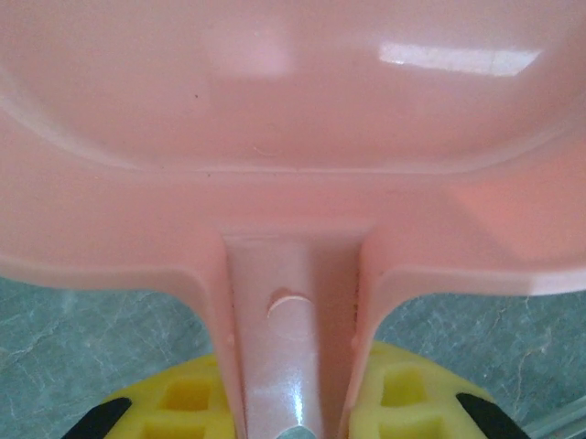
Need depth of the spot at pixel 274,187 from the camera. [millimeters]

70 mm.

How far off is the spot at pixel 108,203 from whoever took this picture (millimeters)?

64 mm.

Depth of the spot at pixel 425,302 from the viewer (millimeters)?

438 mm.

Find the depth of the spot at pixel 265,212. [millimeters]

62 mm.

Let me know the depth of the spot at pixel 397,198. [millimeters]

66 mm.

